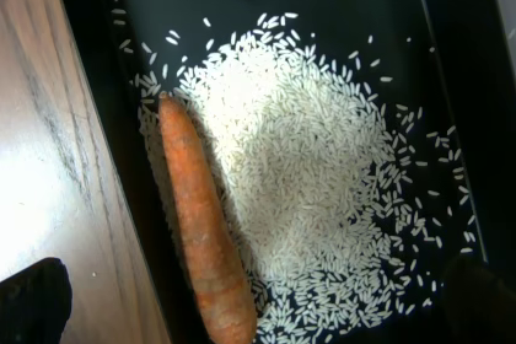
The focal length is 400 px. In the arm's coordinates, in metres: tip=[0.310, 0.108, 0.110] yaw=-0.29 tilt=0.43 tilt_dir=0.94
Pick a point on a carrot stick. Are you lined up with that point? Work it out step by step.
Carrot stick: pixel (224, 300)
Spot straight below the gripper: (219, 195)
Gap right in the image ≈ 0.001 m
Gap up in the image ≈ -0.047 m
Image right, in the arm's axes = (cos(yaw), sin(yaw)) = (cos(-0.29), sin(-0.29)) = (0.958, -0.286)
Image up, in the arm's axes = (-sin(yaw), cos(yaw)) = (0.286, 0.958)
Move = gap right * image right + gap up * image up = 0.001 * (0.958, -0.286) + (-0.047) * (0.286, 0.958) = (-0.012, -0.045) m
New position = tip + move = (0.310, 0.108) + (-0.012, -0.045) = (0.298, 0.063) m
Length of the move = sqrt((-0.012)^2 + (-0.045)^2) = 0.047 m
Lined up (within 0.02 m)? 0.047 >= 0.02, so no
